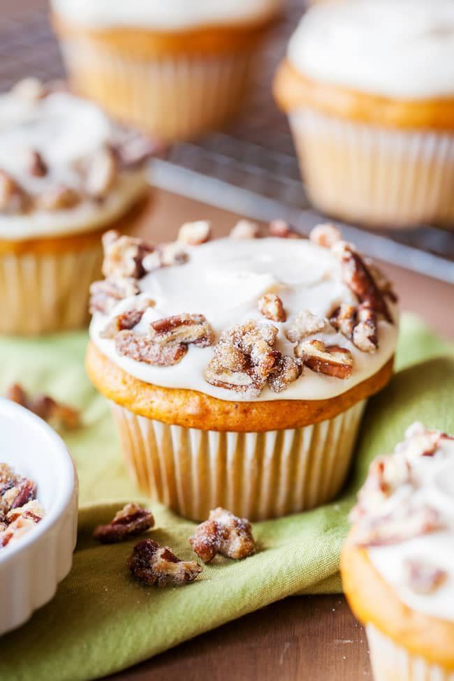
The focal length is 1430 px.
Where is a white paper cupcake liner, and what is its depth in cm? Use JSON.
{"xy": [239, 465], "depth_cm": 34.6}
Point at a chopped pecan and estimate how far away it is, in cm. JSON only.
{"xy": [160, 565], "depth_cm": 31.4}
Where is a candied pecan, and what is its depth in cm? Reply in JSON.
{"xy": [360, 279], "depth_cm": 34.9}
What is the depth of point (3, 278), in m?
0.431
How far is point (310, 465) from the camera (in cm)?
35.1
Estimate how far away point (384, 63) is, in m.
0.454
